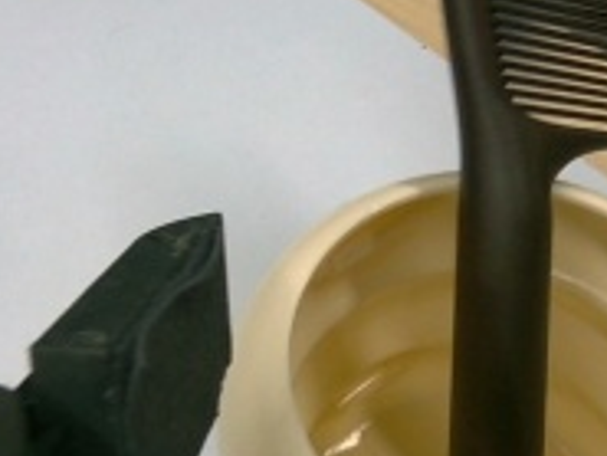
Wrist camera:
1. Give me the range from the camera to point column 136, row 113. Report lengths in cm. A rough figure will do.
32 cm.
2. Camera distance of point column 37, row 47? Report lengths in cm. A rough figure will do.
36 cm.
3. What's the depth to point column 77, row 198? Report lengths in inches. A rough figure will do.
11 in.
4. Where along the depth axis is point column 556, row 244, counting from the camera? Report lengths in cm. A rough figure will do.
15 cm.
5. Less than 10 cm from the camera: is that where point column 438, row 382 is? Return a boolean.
False
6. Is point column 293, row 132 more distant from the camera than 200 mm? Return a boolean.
True
